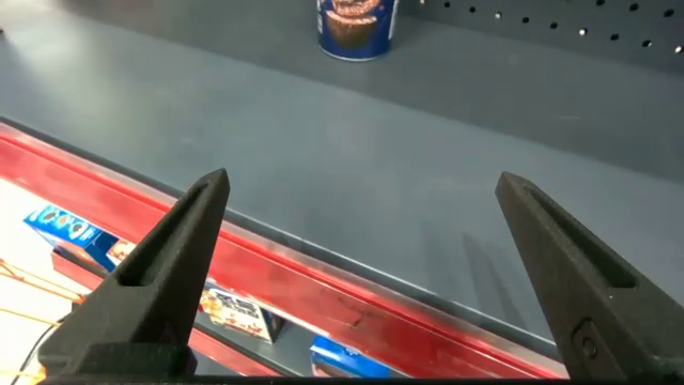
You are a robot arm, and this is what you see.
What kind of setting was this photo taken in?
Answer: It looks like a set of store-style shelves with packaged goods on them.
What's the camera depth reading for the spot at (98, 26)?
Answer: I'd say 30.6 centimeters.
What's the 3D distance the spot at (221, 182) to the spot at (448, 231)?
Answer: Somewhere around 11.6 centimeters.
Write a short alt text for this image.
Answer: A gripper's two dark jaws reach over a grey shelf with a red front edge, with a blue container near the back.
Let me check the distance from the spot at (296, 201) to the grey shelf at (374, 128).
Answer: I'd say 7.4 centimeters.
Which one is closer to the lens, the grey shelf at (374, 128) or the spot at (448, 231), in this image?
Answer: The spot at (448, 231) is closer to the camera.
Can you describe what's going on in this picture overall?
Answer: A wrist or gripper camera looks down at a mostly empty grey shelf with a red front edge, and the gripper's two black jaws are open on either side. A blue container with brown imagery stands towards the back, cut off by the top of the photo, near a dark perforated panel. Below the red edge, some boxes, including blue ones, can be seen on a lower level.
